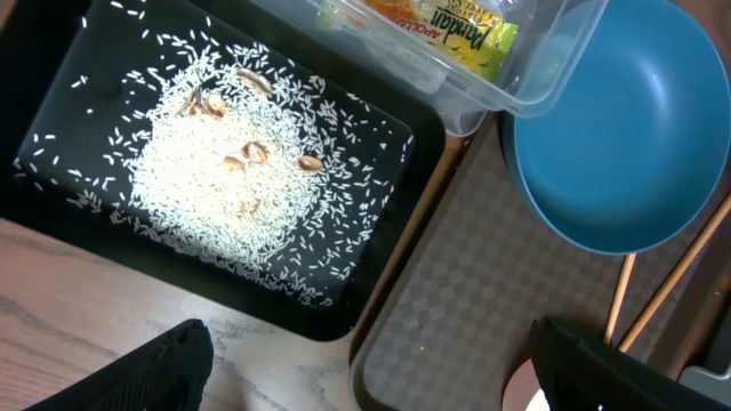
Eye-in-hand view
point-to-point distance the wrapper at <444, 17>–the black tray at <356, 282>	20.9 cm
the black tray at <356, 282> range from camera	30.1 cm
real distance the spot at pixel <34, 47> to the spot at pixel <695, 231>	57.2 cm
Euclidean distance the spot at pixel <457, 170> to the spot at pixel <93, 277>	29.3 cm
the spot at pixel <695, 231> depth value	37.0 cm
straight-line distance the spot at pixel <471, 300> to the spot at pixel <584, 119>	19.2 cm
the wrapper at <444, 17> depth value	26.2 cm
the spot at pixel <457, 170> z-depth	31.4 cm
